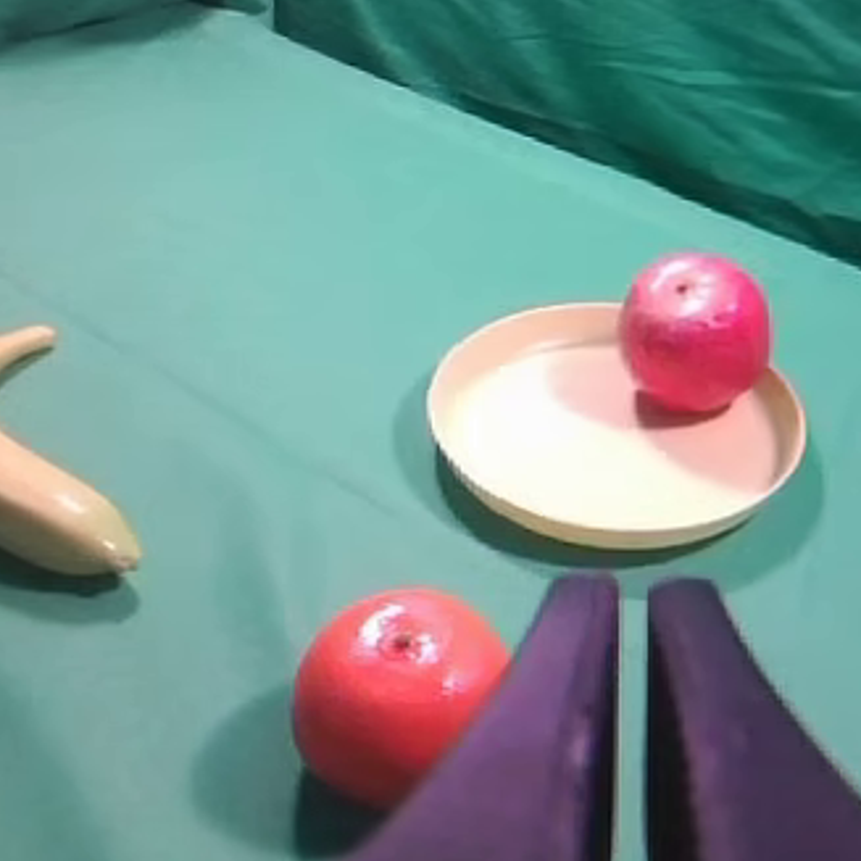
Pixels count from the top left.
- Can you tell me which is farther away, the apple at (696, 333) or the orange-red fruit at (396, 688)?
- the apple
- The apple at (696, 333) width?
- 0.079 metres
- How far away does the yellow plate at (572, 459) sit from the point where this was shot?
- 0.647 metres
